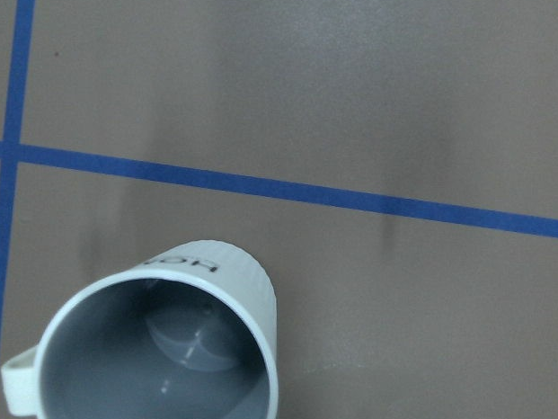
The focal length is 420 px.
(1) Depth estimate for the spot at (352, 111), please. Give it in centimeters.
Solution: 22.9 cm
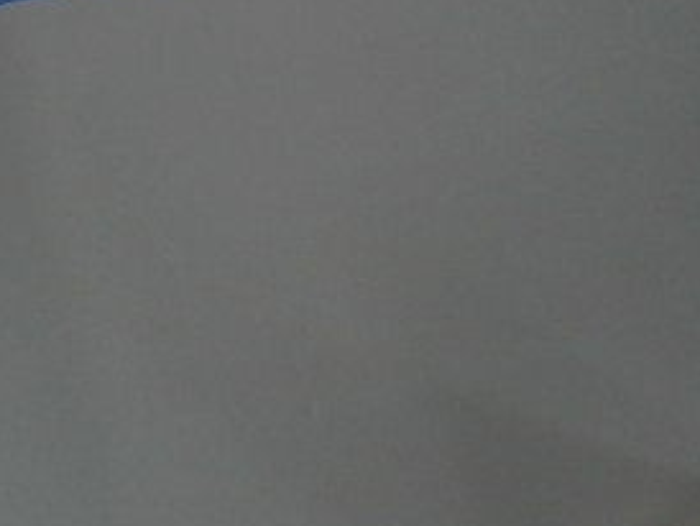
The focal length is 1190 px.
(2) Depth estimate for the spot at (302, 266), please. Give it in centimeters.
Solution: 40.0 cm
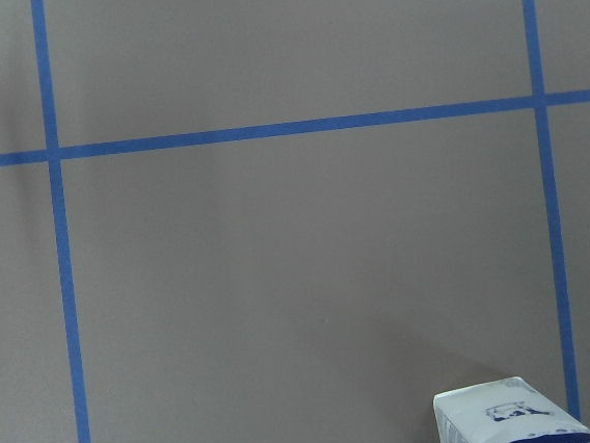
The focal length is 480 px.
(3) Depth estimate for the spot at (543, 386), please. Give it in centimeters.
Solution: 39.2 cm
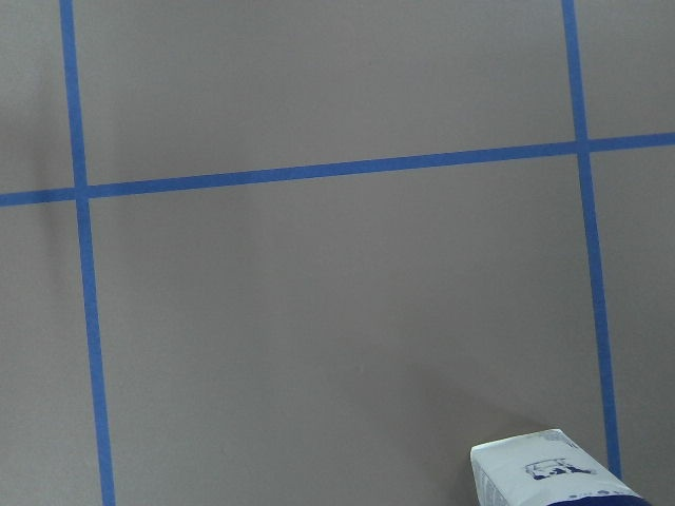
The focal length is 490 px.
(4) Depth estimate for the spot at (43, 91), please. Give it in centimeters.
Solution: 39.0 cm
